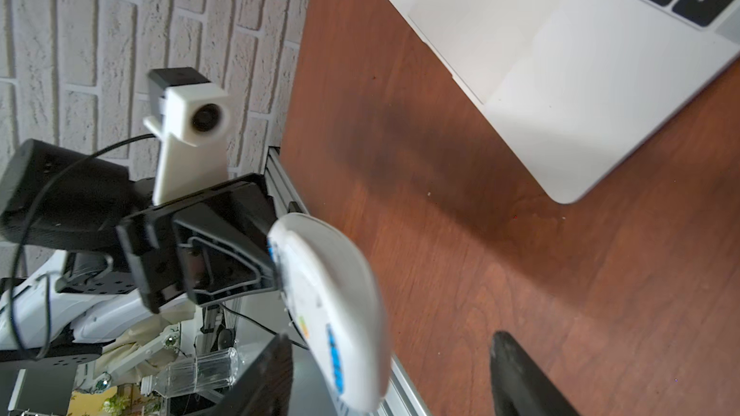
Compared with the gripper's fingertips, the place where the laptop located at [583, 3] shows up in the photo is higher.
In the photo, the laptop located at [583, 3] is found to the right of the gripper.
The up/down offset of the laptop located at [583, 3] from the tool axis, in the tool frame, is 86 mm up.
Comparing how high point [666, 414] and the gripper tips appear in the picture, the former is lower.
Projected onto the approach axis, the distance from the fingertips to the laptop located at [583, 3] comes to 133 mm.
